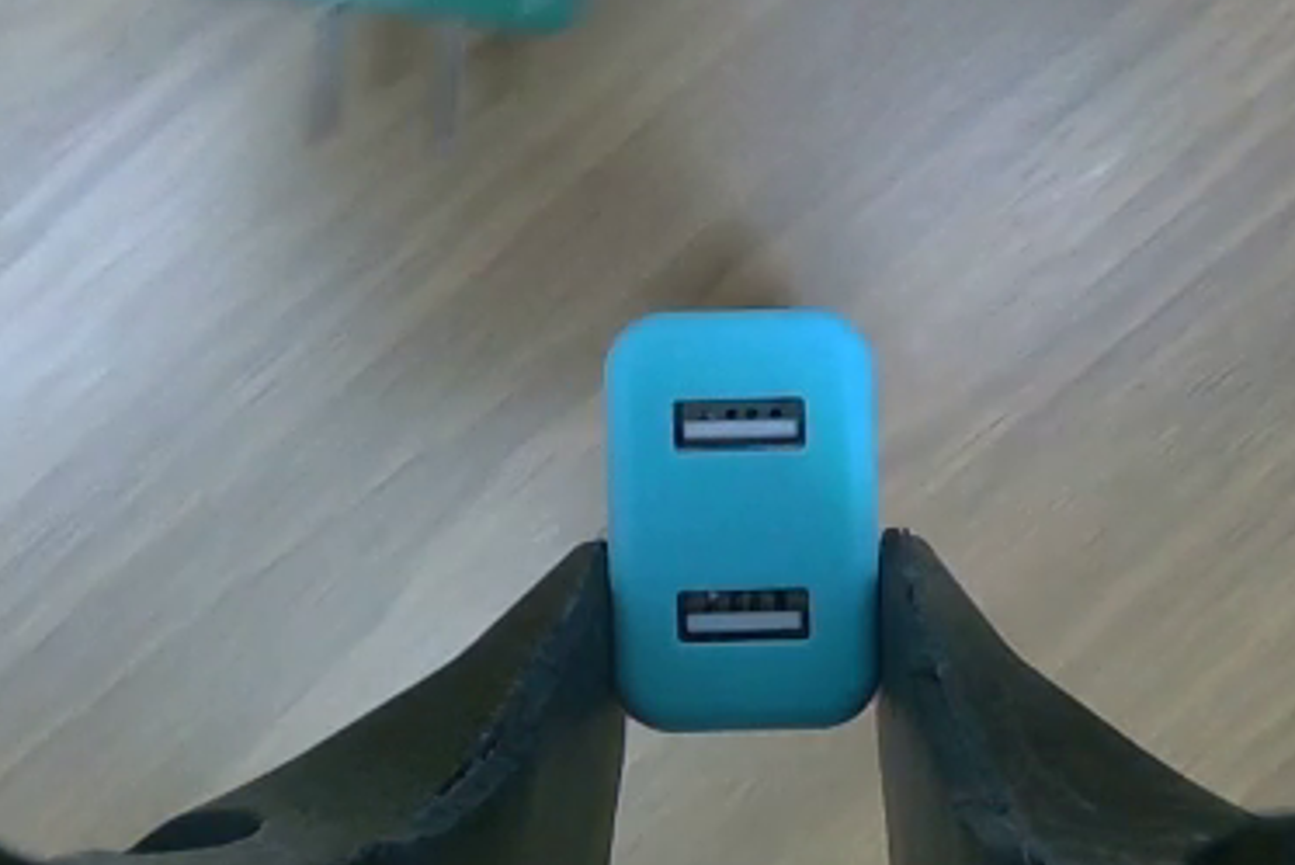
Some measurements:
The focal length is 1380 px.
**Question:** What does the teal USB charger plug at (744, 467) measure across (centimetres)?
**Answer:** Around 2.5 centimetres across.

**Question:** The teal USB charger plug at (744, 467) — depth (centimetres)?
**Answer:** That's 13.1 centimetres.

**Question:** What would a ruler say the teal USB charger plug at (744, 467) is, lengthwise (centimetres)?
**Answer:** Best guess, 3.9 centimetres.

